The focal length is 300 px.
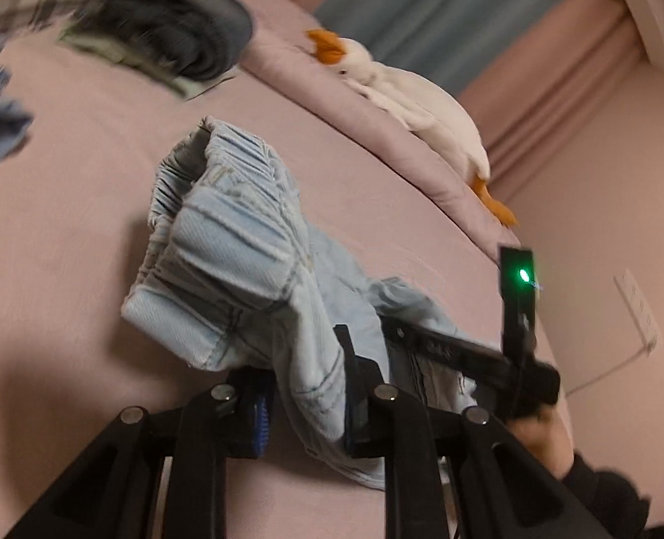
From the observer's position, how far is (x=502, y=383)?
14.3 cm

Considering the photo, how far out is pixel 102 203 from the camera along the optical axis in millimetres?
138

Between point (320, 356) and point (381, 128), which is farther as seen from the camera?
point (381, 128)

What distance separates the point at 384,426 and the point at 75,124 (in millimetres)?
262

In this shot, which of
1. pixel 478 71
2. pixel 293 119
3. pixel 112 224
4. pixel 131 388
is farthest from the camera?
pixel 478 71

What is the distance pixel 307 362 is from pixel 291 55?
50.4 cm

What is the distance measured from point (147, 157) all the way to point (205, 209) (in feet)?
0.541

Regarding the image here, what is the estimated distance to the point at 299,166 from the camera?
1.082 ft

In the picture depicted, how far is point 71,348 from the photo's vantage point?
0.091m

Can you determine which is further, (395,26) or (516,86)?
(516,86)

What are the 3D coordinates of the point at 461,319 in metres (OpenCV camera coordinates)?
(0.183, 0.071, 0.394)

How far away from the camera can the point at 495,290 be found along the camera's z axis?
61.5 centimetres

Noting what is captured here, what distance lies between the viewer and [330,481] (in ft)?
0.464

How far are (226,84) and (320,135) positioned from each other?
0.161m

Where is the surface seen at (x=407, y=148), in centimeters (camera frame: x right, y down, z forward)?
(15.1, -23.3, 54.1)

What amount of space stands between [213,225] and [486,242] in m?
0.748

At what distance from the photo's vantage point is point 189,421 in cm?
6.4

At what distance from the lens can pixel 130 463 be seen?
47 mm

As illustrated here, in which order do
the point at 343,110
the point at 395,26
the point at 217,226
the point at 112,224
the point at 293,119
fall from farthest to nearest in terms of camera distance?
the point at 395,26
the point at 343,110
the point at 293,119
the point at 112,224
the point at 217,226

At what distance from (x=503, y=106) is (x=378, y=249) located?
4.207ft

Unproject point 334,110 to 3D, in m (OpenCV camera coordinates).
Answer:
(0.009, -0.268, 0.461)

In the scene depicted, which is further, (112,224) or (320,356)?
(112,224)

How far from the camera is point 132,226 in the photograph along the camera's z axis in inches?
5.77
